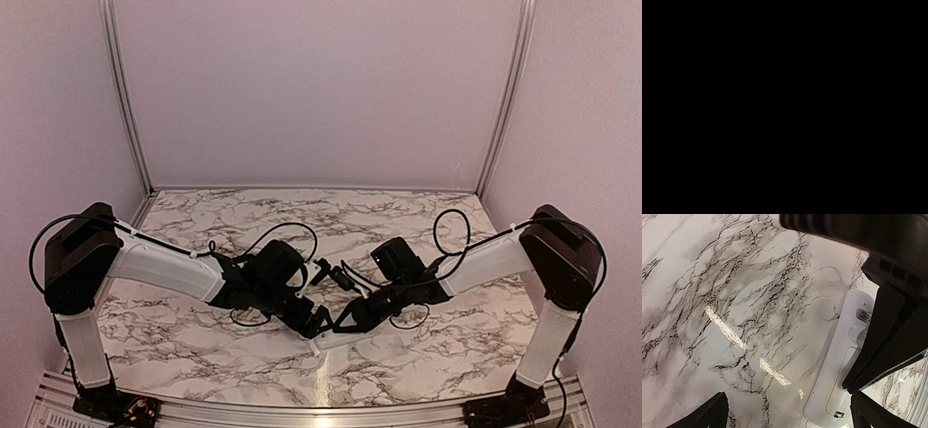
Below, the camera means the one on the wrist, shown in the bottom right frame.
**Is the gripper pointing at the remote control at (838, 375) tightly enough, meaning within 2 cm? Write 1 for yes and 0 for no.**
0

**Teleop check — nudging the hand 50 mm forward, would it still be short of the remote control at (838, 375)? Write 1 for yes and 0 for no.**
0

